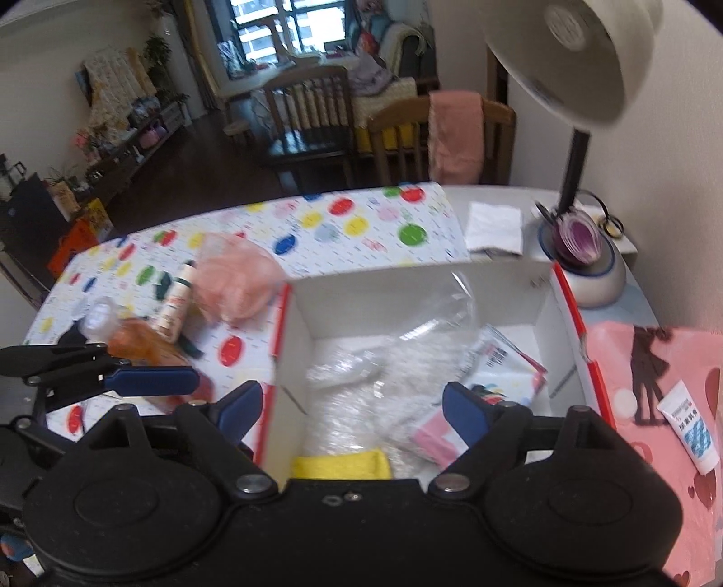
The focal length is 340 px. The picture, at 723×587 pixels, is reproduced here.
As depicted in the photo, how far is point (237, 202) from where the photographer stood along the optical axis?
2075 millimetres

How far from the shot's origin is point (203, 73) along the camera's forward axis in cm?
344.1

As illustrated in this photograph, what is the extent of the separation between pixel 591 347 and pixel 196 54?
16.744 feet

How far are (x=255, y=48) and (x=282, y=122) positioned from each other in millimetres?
3307

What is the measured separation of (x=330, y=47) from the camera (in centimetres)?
338.3

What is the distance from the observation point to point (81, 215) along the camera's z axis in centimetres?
194.0

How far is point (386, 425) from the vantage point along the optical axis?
27.7cm

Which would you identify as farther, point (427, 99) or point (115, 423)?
point (427, 99)

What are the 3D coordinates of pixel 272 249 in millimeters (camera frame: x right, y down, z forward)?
(-136, -94, 534)

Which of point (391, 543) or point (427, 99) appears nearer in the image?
point (391, 543)

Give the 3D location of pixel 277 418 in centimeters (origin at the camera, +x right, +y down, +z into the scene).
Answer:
(-6.7, 9.4, 27.2)

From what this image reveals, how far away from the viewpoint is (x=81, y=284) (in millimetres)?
607

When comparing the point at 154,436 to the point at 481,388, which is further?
the point at 481,388

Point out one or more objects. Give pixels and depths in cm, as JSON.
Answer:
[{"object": "yellow sponge", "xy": [339, 468], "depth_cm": 29.1}, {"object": "box", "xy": [407, 288], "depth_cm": 33.7}, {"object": "wipes pack", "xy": [502, 379], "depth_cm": 26.3}, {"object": "bagged white fluffy cloth", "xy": [407, 370], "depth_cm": 30.6}]

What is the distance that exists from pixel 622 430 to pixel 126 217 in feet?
10.602

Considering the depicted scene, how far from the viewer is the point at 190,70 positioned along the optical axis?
3350 mm

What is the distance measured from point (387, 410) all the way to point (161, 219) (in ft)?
8.292

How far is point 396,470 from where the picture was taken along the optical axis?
0.296 meters
